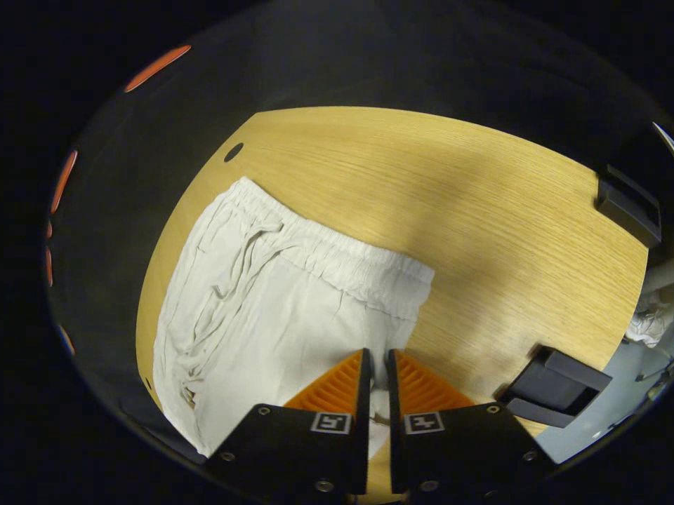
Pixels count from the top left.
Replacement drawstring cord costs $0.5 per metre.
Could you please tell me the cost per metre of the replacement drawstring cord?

$0.5 per metre

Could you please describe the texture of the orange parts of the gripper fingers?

The orange parts have a row of parallel ridges.

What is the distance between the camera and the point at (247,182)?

Estimated at 26.7 cm.

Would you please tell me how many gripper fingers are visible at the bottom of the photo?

There are two gripper fingers.

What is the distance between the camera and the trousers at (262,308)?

Roughly 18.6 cm.

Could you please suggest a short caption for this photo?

Gripper reaching for a white garment

